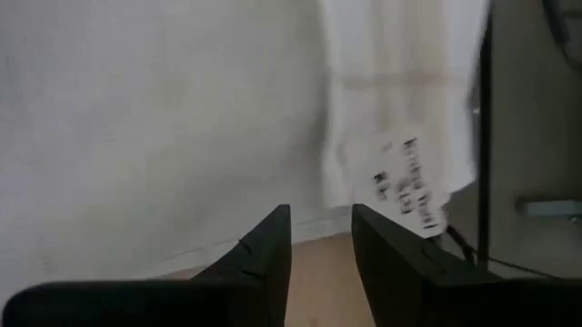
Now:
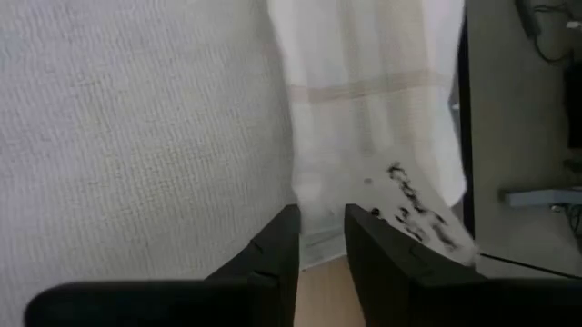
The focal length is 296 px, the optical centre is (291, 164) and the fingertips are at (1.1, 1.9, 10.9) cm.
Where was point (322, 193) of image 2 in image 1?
[344, 173]
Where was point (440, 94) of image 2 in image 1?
[456, 94]
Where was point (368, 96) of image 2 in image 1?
[393, 89]
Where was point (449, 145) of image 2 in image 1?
[460, 139]
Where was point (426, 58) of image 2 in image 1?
[444, 59]
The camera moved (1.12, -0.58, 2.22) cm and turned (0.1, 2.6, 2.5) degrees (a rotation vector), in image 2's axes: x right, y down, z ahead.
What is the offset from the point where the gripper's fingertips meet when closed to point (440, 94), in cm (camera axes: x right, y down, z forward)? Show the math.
In image 1: (456, 94)
Lens distortion: small
Corrected for the turn = (456, 94) rotated by (-0.1, -2.6, -2.5) degrees = (436, 90)
Disparity in x = 436 - 440 = -4 px, too small to triangulate
Estimated depth: about 13.3 cm
Right of the camera = (x - centre x) * depth / focal length = (440 - 291) * 13.3 / 296 = 6.7 cm
Down from the camera = (y - centre y) * depth / focal length = (94 - 164) * 13.3 / 296 = -3.1 cm
Offset = (right, down, depth) - fingertips = (6.7, -3.1, 13.3) - (1.1, 1.9, 10.9) = (5.6, -5.0, 2.4) cm
Would closing now pinch that exact spot? no
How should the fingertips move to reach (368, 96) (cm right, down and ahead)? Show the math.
In image 1: (393, 89)
Lens distortion: small
Corrected for the turn = (393, 89) rotated by (-0.1, -2.6, -2.5) degrees = (375, 87)
Disparity in y = 87 - 96 = -9 px, too small to triangulate
Estimated depth: about 12.8 cm
Right of the camera = (x - centre x) * depth / focal length = (368 - 291) * 12.8 / 296 = 3.3 cm
Down from the camera = (y - centre y) * depth / focal length = (96 - 164) * 12.8 / 296 = -2.9 cm
Offset = (right, down, depth) - fingertips = (3.3, -2.9, 12.8) - (1.1, 1.9, 10.9) = (2.2, -4.8, 1.9) cm
Would closing now pinch that exact spot? no
